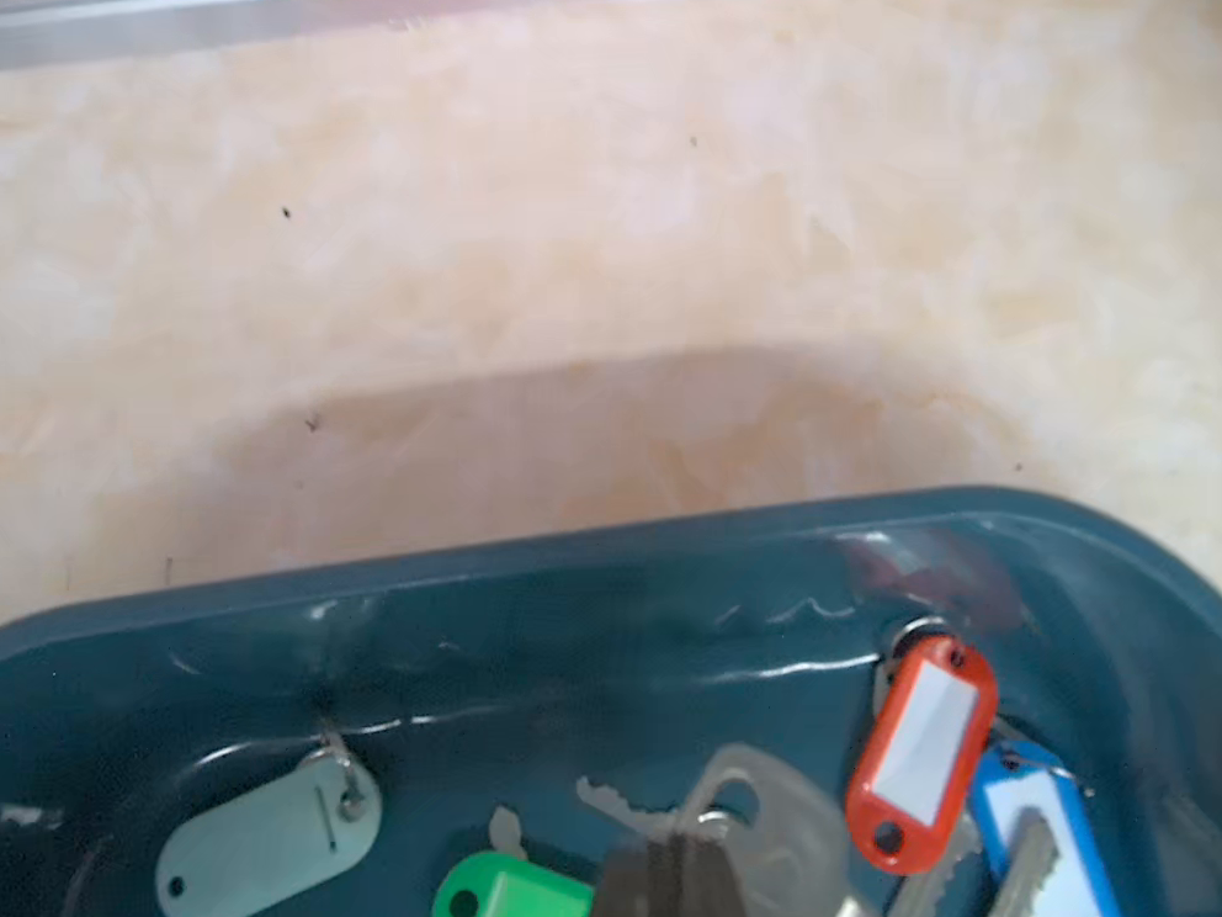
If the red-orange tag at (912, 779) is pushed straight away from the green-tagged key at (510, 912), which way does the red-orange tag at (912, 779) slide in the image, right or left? right
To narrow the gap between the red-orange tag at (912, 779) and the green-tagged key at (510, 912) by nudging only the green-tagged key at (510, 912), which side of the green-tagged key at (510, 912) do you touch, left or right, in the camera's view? left
